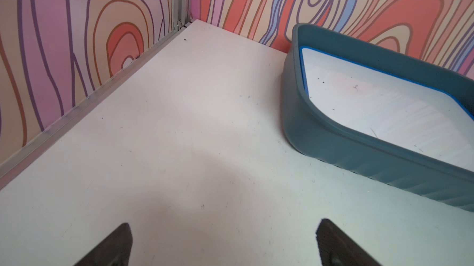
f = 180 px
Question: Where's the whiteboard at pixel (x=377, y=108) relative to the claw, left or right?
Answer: right

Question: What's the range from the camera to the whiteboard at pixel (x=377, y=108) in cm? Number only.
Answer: 26.3

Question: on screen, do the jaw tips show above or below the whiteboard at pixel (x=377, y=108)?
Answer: below

